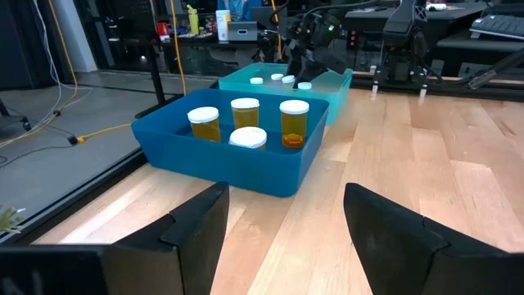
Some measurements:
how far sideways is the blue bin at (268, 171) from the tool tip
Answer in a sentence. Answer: The lateral move that lines the hand up with the blue bin at (268, 171) is 0.6 cm to the left.
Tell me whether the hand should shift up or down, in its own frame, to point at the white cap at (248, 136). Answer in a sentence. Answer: In the gripper's frame, the vertical direction toward the white cap at (248, 136) is down.
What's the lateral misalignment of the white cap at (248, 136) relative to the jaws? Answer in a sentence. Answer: Laterally, the white cap at (248, 136) lies away from the gripper tips by 3.0 cm to the left.
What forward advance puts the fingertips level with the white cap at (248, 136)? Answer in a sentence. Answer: The remaining forward travel before the fingers are even with the white cap at (248, 136) is 21.6 cm.
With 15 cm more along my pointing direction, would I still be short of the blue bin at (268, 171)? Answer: Yep.
